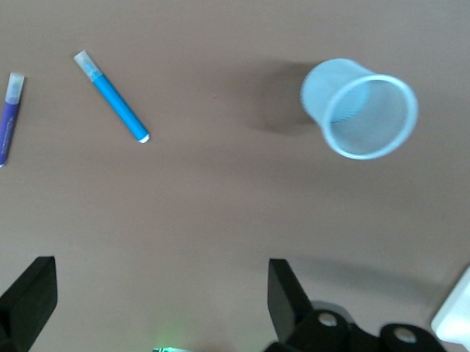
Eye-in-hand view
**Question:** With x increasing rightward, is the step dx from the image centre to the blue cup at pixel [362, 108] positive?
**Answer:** Yes

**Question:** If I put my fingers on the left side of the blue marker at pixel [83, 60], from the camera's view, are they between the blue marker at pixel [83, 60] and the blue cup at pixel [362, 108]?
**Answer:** No

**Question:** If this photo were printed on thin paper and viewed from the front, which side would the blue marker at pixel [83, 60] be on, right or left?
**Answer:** Left

